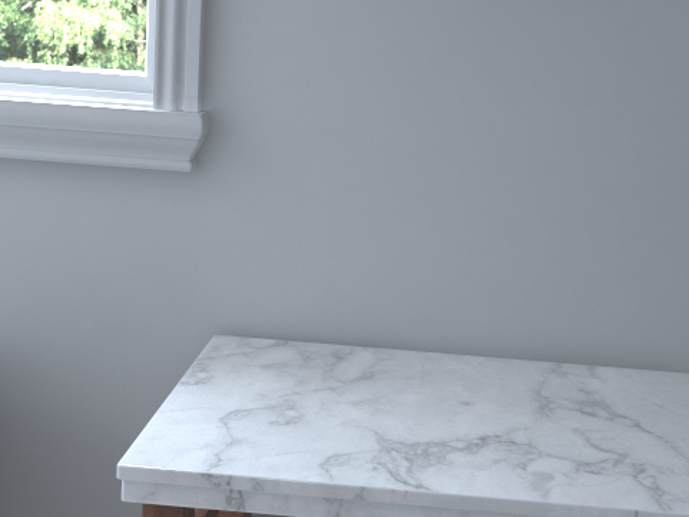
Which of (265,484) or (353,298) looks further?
(353,298)

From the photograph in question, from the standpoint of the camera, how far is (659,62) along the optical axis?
1936 millimetres

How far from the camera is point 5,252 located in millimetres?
2140

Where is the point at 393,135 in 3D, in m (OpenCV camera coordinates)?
(0.08, -0.20, 2.01)

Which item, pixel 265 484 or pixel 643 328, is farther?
pixel 643 328

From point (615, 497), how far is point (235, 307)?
78cm

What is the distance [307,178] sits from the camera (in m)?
2.05

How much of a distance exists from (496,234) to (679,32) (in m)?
0.43

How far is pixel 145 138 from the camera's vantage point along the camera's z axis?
2.02 metres

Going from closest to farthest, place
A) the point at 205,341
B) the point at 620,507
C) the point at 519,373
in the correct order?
1. the point at 620,507
2. the point at 519,373
3. the point at 205,341

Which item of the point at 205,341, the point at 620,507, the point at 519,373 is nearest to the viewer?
the point at 620,507

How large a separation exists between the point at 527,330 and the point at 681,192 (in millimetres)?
332

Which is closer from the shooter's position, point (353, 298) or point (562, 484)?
point (562, 484)

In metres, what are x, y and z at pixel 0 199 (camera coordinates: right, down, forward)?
(-0.56, -0.10, 2.12)

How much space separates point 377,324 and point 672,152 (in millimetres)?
551

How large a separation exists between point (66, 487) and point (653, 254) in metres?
1.06

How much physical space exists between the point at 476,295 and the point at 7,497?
0.88 meters

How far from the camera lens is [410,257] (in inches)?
81.0

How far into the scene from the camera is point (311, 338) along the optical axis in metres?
2.11

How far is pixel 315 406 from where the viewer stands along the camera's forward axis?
1.82 meters

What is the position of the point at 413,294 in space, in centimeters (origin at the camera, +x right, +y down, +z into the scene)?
(11, 6, 207)

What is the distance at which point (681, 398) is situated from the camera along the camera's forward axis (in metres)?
1.92

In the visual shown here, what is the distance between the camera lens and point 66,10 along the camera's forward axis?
45.3 ft
